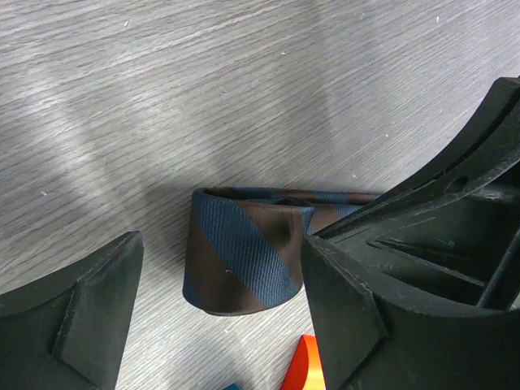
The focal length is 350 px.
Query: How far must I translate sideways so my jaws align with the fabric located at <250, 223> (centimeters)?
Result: Probably 1.4 centimeters right.
